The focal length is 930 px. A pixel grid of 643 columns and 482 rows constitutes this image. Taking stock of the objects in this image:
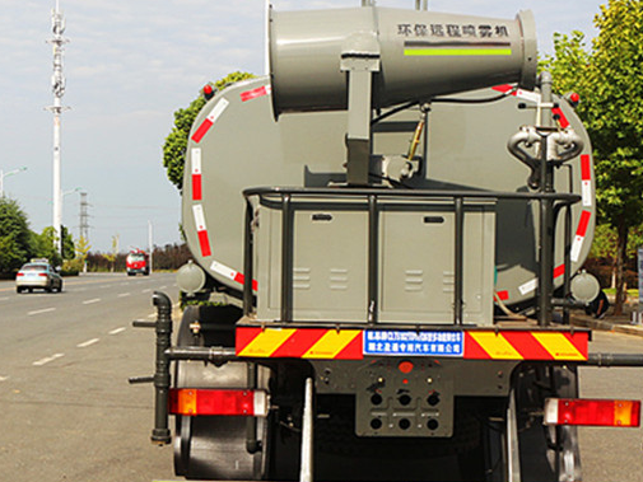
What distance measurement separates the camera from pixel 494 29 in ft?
17.3

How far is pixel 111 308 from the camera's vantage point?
102ft

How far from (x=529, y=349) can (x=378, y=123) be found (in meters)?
1.94

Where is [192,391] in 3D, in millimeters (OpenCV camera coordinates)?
(-709, 831, 5179)

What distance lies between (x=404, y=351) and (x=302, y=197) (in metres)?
1.00

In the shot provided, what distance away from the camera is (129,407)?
1031 cm

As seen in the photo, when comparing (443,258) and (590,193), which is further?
(590,193)

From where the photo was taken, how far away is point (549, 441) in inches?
213

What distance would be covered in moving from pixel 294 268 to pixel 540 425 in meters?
1.97

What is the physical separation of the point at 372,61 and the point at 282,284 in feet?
4.40

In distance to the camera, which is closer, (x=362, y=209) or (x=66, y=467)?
(x=362, y=209)

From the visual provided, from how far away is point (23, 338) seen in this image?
18567 millimetres

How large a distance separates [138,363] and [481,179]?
9.68 metres

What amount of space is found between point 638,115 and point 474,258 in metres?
18.3

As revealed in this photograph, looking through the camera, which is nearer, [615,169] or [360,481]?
[360,481]

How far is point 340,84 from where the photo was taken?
526cm

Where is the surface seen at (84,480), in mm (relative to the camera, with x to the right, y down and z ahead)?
(-1746, 1770, 6965)

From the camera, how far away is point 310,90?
530 cm

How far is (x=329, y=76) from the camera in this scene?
5.24 metres

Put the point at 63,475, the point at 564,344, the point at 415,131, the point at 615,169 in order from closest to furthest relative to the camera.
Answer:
the point at 564,344, the point at 415,131, the point at 63,475, the point at 615,169

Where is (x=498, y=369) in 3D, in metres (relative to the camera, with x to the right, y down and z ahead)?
(0.93, 0.68, 4.82)

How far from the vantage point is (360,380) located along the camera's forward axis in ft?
15.8

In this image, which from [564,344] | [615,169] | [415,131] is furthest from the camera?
[615,169]
